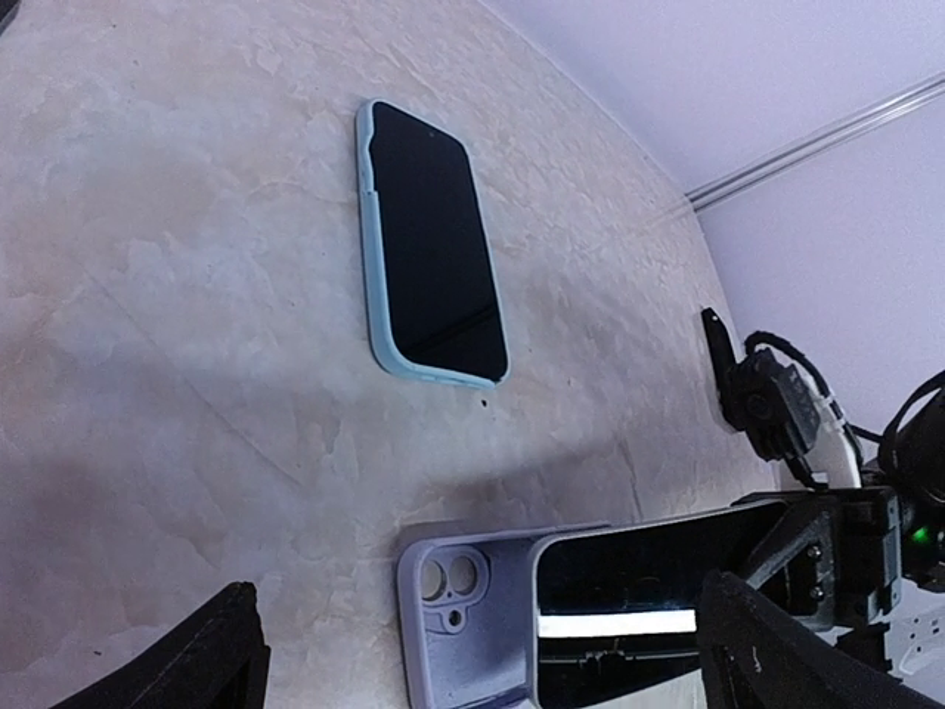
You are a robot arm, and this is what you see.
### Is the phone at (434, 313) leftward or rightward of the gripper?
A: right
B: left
B

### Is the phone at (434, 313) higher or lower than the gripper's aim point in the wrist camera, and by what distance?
Up by 0.005 meters

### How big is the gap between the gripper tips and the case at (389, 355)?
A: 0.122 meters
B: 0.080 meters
A

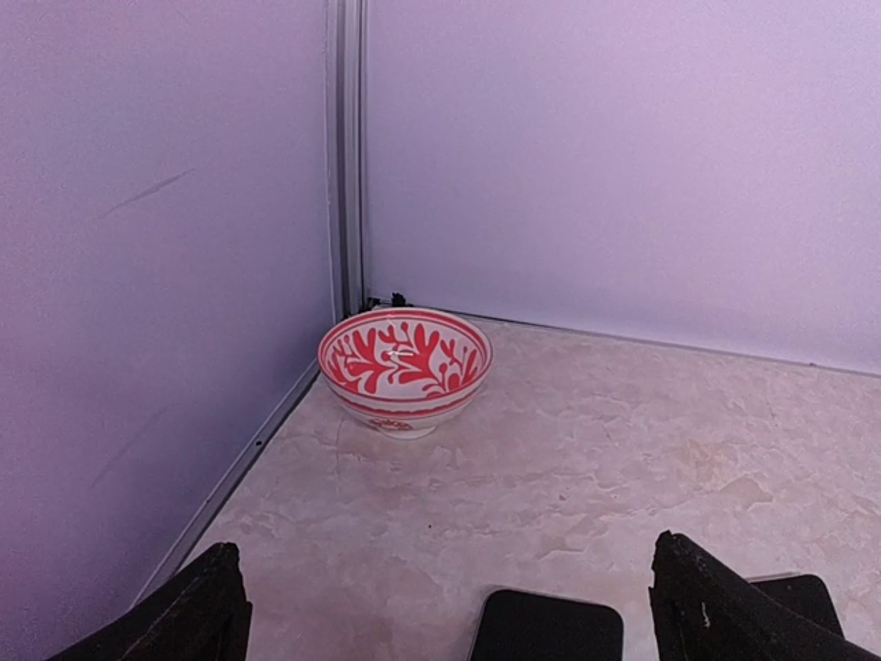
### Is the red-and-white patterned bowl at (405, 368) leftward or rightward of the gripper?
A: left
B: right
A

